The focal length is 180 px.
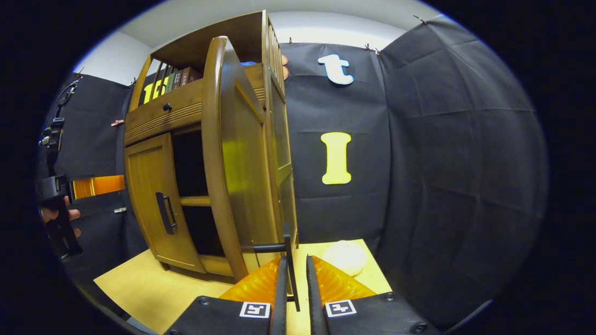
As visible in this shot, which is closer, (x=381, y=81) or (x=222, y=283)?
(x=222, y=283)

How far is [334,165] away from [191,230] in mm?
786

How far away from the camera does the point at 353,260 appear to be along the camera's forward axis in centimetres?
47.9

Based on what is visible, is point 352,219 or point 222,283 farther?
point 352,219

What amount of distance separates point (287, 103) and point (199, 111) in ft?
2.048

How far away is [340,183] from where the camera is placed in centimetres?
96.8

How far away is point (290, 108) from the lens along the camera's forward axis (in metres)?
0.912

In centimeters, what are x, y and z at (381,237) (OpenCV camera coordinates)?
(59.6, 54.1, 101.9)

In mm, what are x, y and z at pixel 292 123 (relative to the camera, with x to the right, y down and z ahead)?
(-27, -275, 918)

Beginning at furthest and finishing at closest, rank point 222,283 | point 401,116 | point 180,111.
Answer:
point 401,116 → point 222,283 → point 180,111

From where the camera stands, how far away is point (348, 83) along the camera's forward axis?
0.933 m

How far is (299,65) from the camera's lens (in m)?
0.908

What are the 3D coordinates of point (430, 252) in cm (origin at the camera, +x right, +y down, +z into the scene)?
(67.3, 46.3, 57.3)

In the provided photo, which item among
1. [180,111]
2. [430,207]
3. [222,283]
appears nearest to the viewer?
[180,111]

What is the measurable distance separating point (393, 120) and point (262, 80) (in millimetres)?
876

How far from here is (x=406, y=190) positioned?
83.3 cm

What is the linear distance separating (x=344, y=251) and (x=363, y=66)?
4.065 feet

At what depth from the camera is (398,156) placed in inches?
35.65

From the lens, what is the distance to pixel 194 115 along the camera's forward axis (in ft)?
1.208

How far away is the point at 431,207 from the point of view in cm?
62.9

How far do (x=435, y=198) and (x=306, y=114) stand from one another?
2.731 feet

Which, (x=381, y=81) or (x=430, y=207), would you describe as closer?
(x=430, y=207)

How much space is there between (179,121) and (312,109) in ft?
2.350
